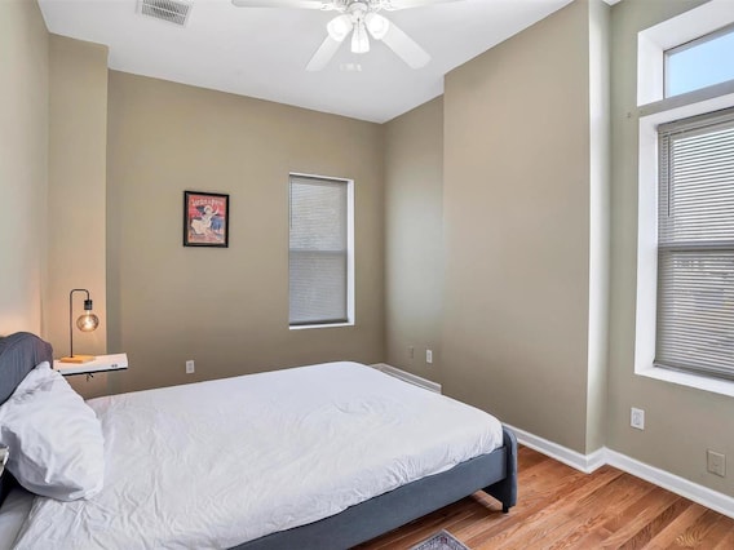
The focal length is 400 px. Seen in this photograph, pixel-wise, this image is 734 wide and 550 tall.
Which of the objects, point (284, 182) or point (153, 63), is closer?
point (153, 63)

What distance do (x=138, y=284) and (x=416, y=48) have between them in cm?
284

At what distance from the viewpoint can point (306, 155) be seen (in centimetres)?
418

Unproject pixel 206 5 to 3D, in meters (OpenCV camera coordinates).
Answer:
(-1.01, -1.68, 2.50)

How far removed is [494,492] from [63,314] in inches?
122

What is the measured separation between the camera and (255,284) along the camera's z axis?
3921 millimetres

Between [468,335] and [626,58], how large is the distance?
2.13 meters

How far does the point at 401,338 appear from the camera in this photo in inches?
176

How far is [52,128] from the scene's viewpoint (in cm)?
281

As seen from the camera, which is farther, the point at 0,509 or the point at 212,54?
the point at 212,54

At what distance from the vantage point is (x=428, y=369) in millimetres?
4110

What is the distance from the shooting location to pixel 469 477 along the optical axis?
6.40 ft

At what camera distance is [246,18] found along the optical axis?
2.63 m

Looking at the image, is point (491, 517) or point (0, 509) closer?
point (0, 509)

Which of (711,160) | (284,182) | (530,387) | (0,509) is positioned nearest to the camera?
(0,509)

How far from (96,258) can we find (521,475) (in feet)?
10.8

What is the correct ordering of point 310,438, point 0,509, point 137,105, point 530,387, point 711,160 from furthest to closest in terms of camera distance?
point 137,105, point 530,387, point 711,160, point 310,438, point 0,509

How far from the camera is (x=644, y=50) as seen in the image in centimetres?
244

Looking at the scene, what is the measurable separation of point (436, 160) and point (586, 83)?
162 cm

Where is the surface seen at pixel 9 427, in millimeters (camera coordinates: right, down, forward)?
(-1183, 507, 1315)

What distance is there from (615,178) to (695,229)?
518mm

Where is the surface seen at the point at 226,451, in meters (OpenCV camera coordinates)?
(-0.61, 0.77, 1.74)

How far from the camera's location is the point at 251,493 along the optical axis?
57.5 inches
